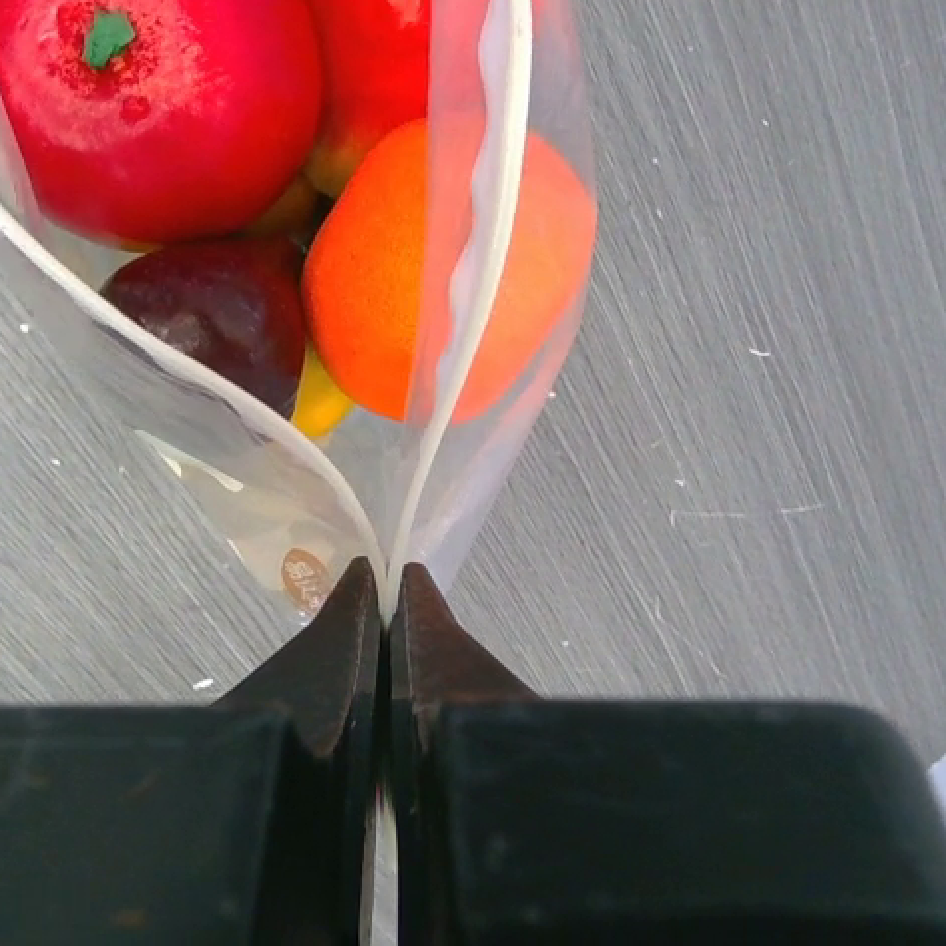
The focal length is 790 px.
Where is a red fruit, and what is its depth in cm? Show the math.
Location: (162, 128)
Opposite edges: (8, 116), (317, 116)
Size in the image = 317 - 8 = 309 px
Physical size ≈ 6.1 cm
Depth = focal length * physical size / size in the image = 790 * 6.1 / 309 = 15.6 cm
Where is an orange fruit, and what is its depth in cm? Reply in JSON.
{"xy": [375, 279], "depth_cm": 16.9}
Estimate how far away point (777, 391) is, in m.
0.38
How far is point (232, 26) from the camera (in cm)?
15.0
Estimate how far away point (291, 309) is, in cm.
17.7
